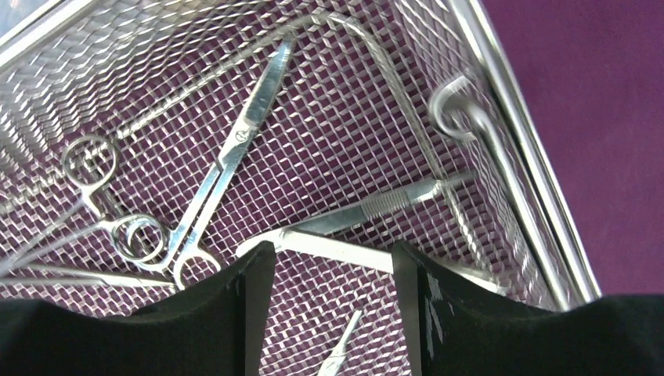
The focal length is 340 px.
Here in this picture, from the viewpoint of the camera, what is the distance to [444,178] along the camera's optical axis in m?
0.155

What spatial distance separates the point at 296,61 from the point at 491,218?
0.113 metres

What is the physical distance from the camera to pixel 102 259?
0.177 metres

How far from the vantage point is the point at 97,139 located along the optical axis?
0.520 ft

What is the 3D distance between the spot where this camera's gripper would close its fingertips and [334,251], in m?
0.013

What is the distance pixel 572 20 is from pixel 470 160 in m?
0.070

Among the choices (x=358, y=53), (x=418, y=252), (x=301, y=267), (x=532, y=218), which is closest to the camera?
(x=532, y=218)

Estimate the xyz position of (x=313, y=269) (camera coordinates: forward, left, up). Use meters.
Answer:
(0.171, 0.012, -0.038)

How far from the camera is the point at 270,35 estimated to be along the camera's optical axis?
0.474 feet

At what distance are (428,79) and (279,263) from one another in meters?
0.111

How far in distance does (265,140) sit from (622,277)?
183mm

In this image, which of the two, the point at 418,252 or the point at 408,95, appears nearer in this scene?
the point at 418,252

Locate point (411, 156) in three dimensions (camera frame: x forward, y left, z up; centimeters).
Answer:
(15.4, -3.3, 1.7)

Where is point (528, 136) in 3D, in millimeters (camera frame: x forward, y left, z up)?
(87, -49, 14)

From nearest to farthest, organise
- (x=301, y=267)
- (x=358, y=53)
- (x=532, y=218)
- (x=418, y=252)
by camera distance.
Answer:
1. (x=532, y=218)
2. (x=418, y=252)
3. (x=358, y=53)
4. (x=301, y=267)

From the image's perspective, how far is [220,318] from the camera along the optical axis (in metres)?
0.077

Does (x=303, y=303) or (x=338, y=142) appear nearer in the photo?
(x=338, y=142)

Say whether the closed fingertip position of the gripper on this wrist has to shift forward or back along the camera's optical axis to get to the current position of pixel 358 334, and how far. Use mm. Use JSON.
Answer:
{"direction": "forward", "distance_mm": 30}

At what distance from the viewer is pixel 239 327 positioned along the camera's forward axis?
0.091 metres

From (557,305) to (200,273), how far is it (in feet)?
0.515

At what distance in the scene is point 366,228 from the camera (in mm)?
164

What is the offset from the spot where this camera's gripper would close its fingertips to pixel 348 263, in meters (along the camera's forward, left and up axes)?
(0.020, -0.007, -0.009)

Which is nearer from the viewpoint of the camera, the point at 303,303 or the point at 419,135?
the point at 419,135

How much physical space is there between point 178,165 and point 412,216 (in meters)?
0.114

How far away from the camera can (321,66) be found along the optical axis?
0.480ft

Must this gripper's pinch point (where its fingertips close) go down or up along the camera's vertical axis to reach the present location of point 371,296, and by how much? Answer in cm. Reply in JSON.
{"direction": "down", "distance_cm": 2.6}

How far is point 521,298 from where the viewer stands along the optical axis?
0.539 ft
